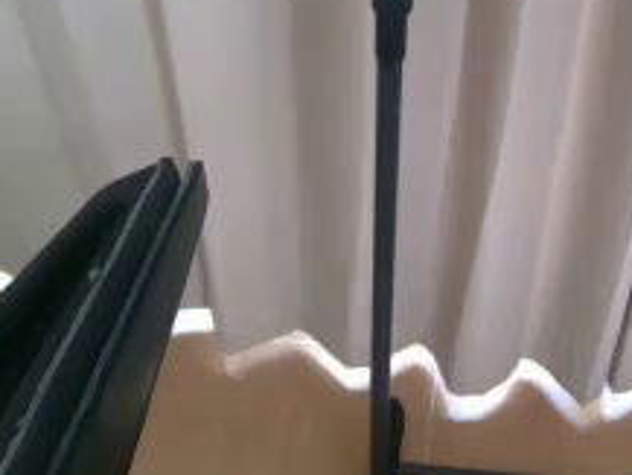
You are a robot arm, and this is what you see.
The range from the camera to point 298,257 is 143.1 cm.
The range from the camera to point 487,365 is 144.8 cm.
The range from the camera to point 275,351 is 158.1 cm.
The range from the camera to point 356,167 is 124.6 cm.
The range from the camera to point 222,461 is 145.5 cm.
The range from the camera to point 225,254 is 142.1 cm.
